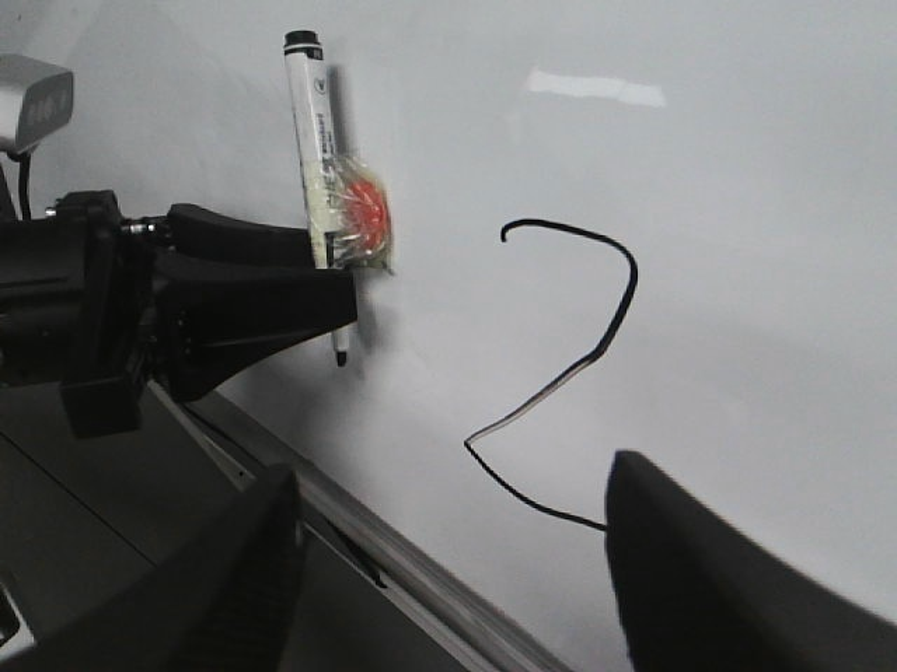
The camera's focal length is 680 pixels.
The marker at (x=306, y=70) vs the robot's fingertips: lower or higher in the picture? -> higher
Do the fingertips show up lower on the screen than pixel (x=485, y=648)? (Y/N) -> N
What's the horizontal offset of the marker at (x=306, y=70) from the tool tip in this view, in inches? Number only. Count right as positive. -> -2.3
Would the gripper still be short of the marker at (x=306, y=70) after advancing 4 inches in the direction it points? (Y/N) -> Y
